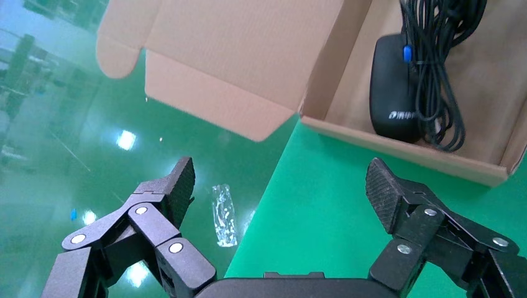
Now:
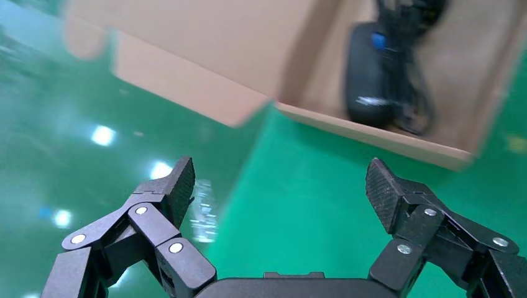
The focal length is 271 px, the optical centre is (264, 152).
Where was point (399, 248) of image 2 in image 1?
on the gripper
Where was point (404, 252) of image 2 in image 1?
on the gripper
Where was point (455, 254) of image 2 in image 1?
on the gripper
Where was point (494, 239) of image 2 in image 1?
on the gripper
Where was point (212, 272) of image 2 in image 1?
on the gripper
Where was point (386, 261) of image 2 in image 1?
on the gripper
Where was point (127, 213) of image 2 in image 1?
on the gripper
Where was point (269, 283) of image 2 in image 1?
on the gripper
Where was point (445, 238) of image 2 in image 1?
on the gripper
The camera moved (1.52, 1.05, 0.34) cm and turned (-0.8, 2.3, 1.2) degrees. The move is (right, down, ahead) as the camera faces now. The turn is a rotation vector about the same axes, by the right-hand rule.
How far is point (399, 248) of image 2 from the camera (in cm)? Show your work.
Match in image 1: it moves with the camera, so can't triangulate
Depth ~ 8.4 cm
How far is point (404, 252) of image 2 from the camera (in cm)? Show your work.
Match in image 1: it moves with the camera, so can't triangulate
Depth ~ 8.2 cm
